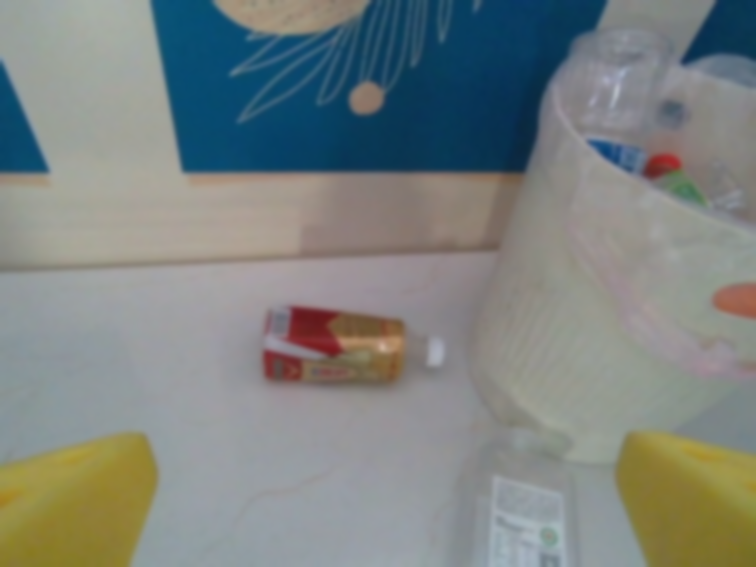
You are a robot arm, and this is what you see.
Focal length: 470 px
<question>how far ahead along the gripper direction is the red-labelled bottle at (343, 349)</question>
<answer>30.4 centimetres</answer>
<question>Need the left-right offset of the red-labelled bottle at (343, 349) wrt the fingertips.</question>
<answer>3.8 centimetres left</answer>
